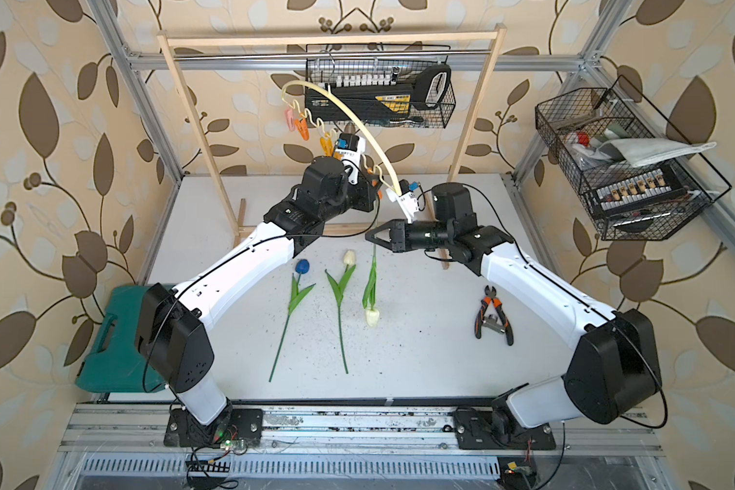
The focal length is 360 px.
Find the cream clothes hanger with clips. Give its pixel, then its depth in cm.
(375, 168), 71.0 cm
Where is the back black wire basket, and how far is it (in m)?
(359, 86), 0.845 m
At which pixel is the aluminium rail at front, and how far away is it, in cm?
(92, 430), 76.6 cm
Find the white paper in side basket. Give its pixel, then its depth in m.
(636, 151), 0.651 m
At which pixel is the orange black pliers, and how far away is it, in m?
(490, 294), 0.949 m
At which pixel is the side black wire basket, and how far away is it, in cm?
(621, 156), 66.0 cm
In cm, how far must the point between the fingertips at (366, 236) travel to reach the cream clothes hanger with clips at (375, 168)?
15.8
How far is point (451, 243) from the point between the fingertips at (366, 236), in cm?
19.9
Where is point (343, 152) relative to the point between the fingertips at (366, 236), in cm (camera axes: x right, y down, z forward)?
-5.4, -16.4, -11.3
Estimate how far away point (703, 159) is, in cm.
62.5
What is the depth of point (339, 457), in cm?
72.3
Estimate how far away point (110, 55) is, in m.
0.906
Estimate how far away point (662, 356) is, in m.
0.712
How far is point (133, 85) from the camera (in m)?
0.973
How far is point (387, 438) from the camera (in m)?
0.743
